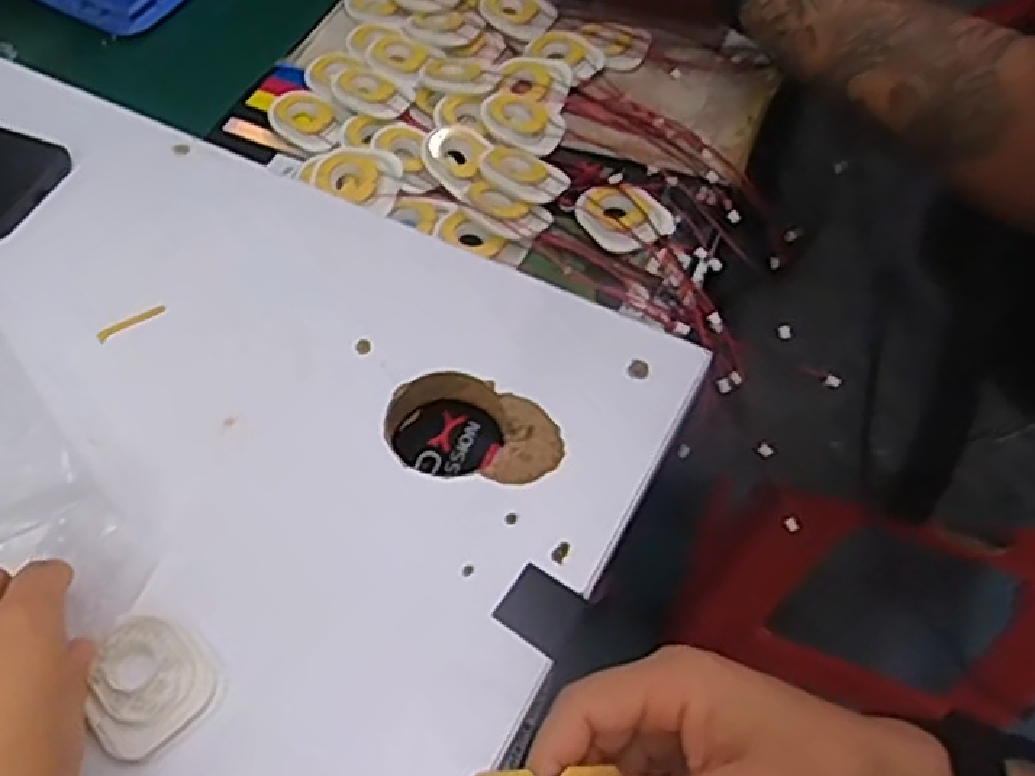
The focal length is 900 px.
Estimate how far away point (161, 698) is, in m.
0.38
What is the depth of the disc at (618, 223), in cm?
55.9
